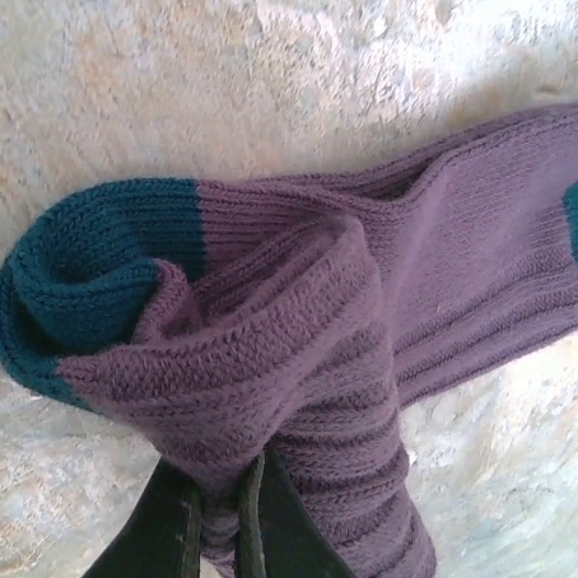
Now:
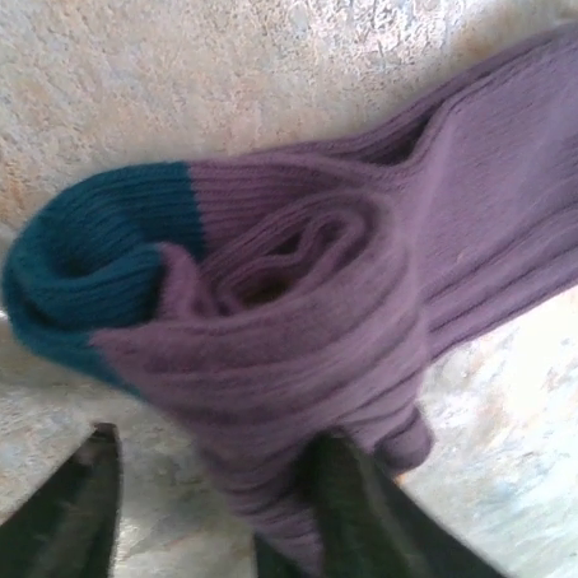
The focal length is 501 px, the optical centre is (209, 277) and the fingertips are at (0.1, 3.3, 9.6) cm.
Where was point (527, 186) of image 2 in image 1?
[502, 249]
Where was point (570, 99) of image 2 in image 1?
[548, 174]
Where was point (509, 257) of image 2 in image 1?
[479, 316]
